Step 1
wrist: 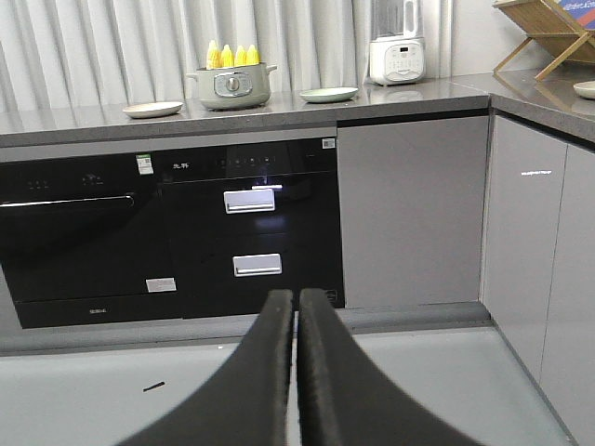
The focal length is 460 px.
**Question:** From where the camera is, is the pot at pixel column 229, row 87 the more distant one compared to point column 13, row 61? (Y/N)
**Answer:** N

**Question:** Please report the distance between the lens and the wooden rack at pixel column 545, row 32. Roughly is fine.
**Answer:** Around 1.6 m

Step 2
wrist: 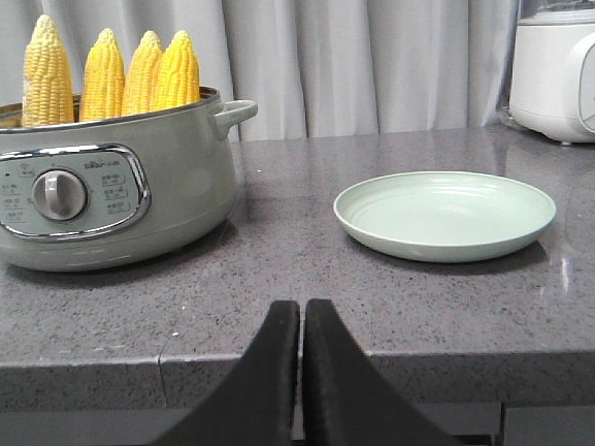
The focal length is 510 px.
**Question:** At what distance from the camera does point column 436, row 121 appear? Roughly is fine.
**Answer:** Around 0.9 m

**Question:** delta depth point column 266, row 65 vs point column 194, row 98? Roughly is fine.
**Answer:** Around 0.4 m

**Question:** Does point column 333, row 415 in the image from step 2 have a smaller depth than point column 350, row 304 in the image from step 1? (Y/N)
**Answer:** Y

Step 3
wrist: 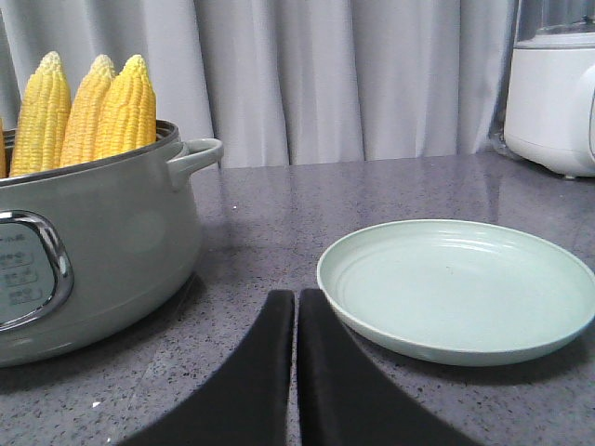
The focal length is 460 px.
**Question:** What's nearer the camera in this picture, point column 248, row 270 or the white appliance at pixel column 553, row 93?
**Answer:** Point column 248, row 270

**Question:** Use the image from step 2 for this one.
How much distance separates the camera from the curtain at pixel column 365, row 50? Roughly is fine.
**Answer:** Around 0.9 m

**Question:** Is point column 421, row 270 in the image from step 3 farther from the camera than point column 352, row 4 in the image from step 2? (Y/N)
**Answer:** N

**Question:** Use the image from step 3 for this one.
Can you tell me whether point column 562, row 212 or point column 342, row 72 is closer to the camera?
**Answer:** Point column 562, row 212

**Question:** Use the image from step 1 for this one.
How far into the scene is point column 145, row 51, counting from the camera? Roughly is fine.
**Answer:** Around 2.0 m

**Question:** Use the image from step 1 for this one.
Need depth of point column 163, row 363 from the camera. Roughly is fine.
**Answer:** Around 1.6 m

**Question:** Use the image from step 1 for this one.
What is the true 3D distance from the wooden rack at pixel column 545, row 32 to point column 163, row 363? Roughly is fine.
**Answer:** Around 1.8 m

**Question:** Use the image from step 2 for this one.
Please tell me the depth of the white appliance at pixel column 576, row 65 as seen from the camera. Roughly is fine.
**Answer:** Around 0.7 m

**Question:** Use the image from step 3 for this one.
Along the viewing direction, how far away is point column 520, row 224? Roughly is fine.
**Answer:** Around 0.5 m

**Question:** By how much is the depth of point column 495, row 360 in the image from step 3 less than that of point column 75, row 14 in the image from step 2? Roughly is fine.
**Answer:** 0.6 m

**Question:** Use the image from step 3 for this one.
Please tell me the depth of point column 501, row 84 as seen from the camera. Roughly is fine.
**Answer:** Around 0.7 m

